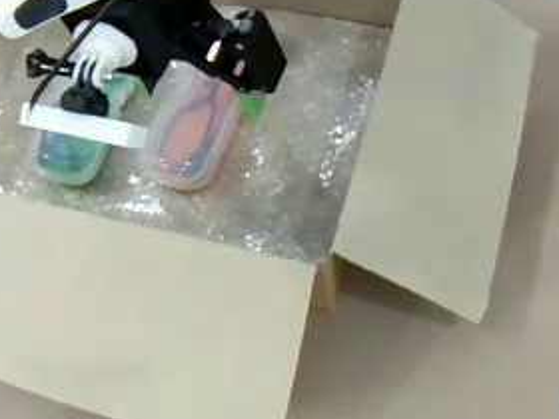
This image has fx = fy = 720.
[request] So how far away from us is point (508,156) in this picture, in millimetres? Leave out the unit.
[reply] 492
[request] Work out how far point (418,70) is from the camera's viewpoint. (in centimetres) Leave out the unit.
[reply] 47.1
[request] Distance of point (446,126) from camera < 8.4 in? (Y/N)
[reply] N
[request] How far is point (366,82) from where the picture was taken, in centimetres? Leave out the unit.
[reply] 57.6
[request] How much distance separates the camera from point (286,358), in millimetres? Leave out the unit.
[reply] 424
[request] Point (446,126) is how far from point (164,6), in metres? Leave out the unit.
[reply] 0.198
